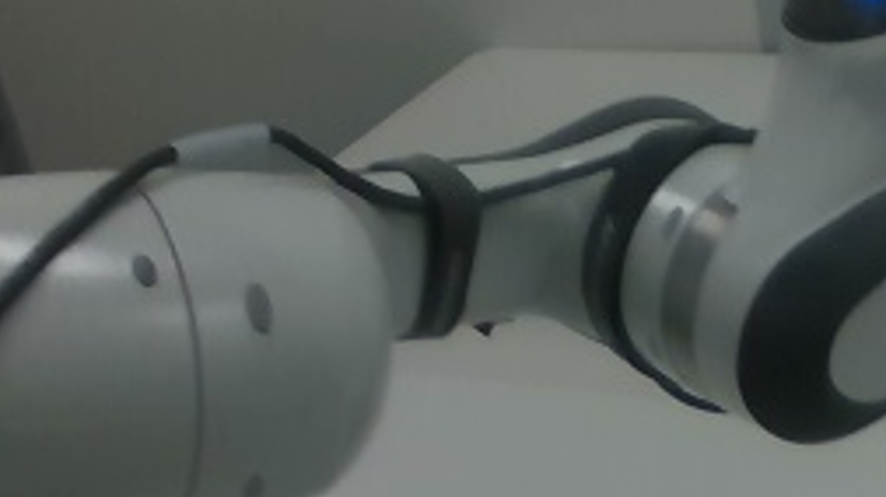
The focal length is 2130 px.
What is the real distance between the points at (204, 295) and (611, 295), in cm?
23.0
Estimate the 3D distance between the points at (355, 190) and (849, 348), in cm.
17.8
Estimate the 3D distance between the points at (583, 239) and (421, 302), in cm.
7.1
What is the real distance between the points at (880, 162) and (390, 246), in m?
0.174
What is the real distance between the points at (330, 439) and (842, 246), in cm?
20.3
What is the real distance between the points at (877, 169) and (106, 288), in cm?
28.3
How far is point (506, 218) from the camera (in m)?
0.787
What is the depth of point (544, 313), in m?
0.826
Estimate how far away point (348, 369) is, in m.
0.626
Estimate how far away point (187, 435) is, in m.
0.601
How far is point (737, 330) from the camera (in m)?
0.737
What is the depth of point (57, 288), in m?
0.577
